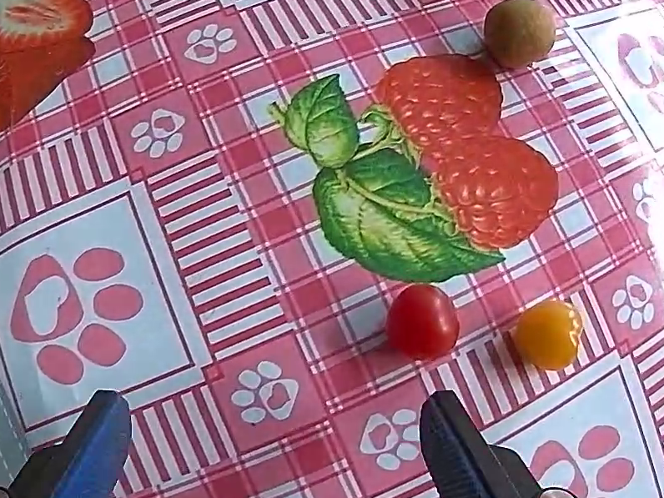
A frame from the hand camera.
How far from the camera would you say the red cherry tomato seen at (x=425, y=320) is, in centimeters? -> Its depth is about 13.7 cm.
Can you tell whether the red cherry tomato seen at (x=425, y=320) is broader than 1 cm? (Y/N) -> Y
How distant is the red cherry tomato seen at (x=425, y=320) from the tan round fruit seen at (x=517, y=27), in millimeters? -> Around 109 mm, point to point.
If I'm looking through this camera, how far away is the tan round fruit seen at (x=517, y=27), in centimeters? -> The depth is 15.3 cm.
